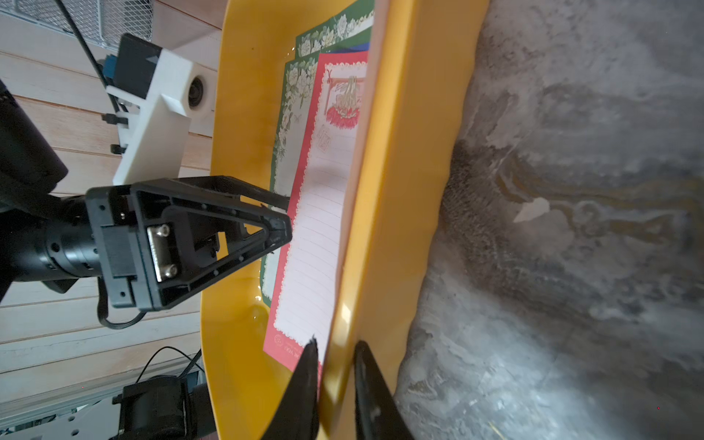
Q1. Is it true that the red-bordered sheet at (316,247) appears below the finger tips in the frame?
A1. No.

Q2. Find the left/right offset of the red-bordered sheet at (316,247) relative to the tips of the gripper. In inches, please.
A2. 0.7 in left or so.

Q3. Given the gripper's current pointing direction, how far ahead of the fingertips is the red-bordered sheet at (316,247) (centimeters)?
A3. 9.9 cm in the pointing direction.

